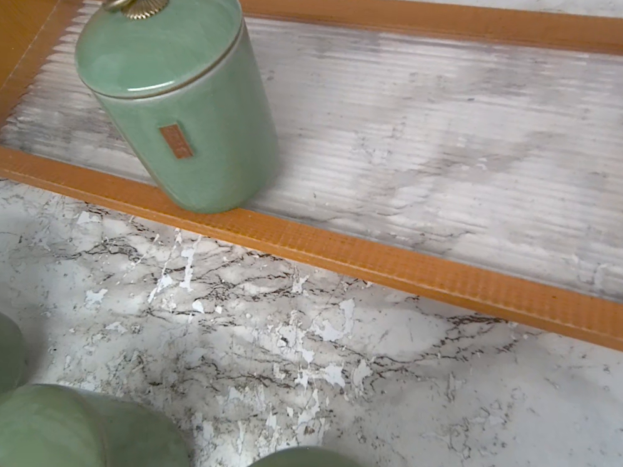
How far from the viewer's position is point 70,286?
0.28m

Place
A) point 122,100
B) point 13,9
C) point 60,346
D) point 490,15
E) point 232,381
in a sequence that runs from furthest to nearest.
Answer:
1. point 13,9
2. point 490,15
3. point 60,346
4. point 232,381
5. point 122,100

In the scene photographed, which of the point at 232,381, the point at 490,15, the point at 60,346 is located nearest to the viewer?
the point at 232,381

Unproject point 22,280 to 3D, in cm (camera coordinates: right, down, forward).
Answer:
(-19.6, 3.1, 28.8)

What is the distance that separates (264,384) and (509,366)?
0.422 feet

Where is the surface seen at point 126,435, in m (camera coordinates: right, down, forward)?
(-0.076, 0.078, 0.167)

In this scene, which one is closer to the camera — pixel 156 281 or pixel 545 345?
pixel 545 345

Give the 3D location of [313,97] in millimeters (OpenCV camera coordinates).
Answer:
(2, -88, 305)

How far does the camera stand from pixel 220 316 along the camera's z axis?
9.78 inches

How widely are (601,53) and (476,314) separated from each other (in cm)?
18.4

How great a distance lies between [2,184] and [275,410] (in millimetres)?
275

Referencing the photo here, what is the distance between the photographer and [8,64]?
0.34 metres

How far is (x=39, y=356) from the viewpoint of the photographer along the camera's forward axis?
260mm

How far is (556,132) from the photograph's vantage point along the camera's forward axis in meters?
0.26

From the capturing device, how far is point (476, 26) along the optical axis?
0.30 m

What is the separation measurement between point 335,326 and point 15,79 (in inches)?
12.50

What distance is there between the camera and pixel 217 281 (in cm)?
25.9

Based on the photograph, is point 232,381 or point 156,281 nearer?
point 232,381

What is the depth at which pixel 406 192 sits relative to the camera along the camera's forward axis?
0.851 feet

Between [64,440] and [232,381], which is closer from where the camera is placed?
[64,440]

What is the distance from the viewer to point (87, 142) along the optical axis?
325mm

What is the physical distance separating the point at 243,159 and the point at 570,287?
18.1cm

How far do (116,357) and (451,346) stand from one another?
0.639 feet
